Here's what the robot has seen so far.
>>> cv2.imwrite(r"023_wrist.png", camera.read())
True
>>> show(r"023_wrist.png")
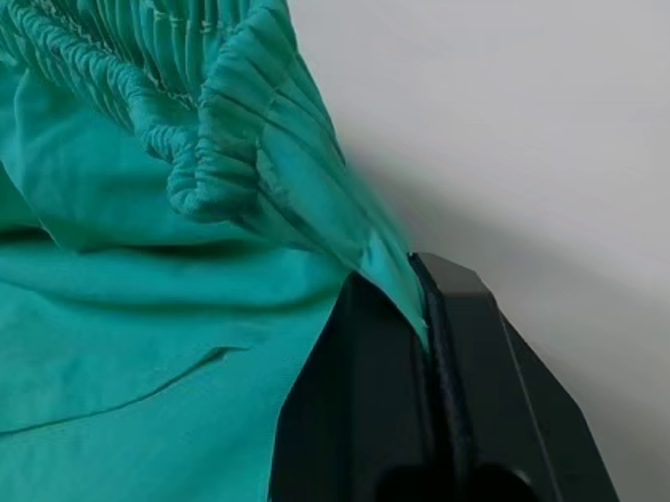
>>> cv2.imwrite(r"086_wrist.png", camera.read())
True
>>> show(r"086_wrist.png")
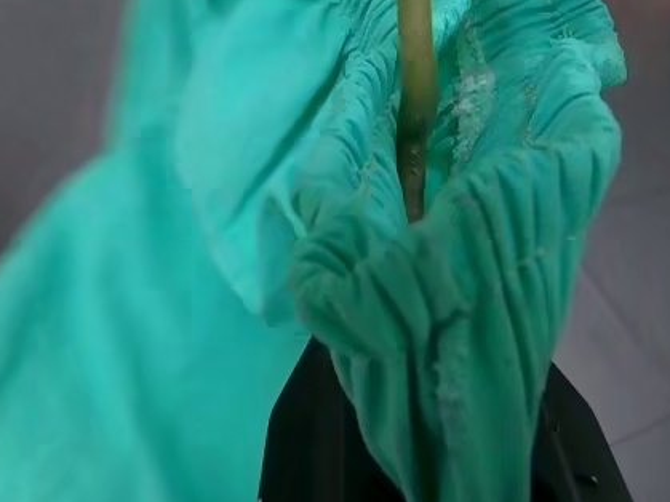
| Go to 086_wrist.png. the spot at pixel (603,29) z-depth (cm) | 10.0 |
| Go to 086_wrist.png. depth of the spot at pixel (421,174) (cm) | 9.5 |
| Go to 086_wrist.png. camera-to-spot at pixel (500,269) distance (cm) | 6.3 |
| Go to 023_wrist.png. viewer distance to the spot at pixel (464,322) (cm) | 7.0 |
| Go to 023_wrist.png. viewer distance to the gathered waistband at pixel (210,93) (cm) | 7.2 |
